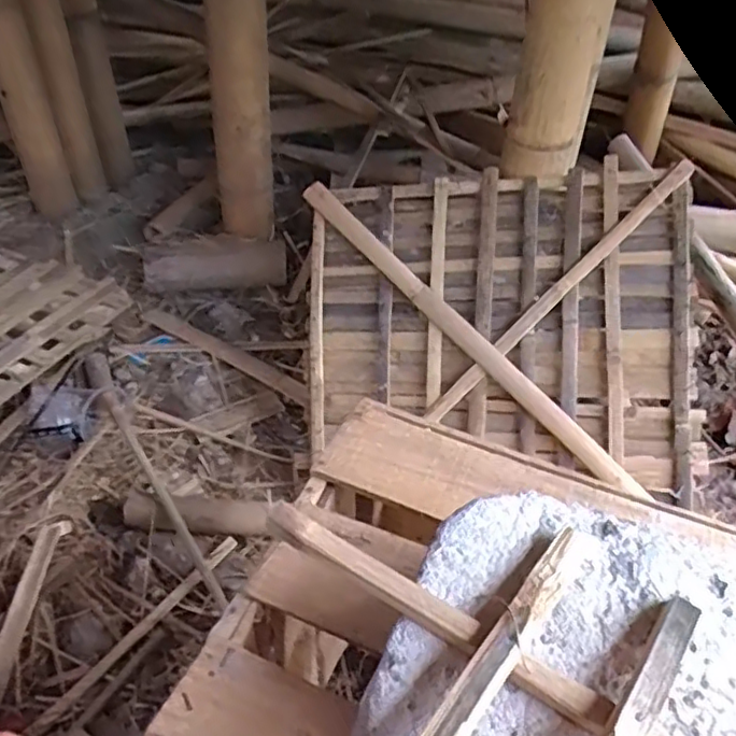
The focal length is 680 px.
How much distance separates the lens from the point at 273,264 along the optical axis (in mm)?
1320

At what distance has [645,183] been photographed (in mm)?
914

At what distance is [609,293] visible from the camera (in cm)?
90.6

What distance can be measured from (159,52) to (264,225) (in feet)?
2.430

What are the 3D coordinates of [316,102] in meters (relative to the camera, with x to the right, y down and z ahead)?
(-0.129, -0.668, 1.717)

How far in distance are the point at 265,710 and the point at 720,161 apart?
1.612 meters

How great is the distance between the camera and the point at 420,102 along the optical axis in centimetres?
139.1

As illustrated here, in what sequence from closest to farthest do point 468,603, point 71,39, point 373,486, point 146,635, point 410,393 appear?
point 468,603 → point 373,486 → point 146,635 → point 410,393 → point 71,39

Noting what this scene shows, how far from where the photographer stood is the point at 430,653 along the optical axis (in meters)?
0.371

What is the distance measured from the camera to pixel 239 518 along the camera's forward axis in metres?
0.909

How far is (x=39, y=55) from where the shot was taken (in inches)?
52.60

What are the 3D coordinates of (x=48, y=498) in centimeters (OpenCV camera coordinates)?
(-42.0, 17.2, 89.7)

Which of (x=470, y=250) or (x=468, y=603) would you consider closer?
(x=468, y=603)

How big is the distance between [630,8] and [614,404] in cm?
129.2

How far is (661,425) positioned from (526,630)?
59.8cm

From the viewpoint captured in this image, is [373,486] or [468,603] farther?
[373,486]

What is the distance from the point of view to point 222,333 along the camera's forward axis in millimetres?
1247

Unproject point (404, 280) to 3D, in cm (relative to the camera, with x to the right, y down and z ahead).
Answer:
(5.1, -12.4, 96.2)

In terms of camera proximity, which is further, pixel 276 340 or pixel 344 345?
pixel 276 340

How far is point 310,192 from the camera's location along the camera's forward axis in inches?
40.31

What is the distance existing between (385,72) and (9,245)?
92.8 centimetres

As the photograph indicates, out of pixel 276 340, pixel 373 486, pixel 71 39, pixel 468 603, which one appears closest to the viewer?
pixel 468 603

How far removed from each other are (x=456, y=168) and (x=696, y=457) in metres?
0.648
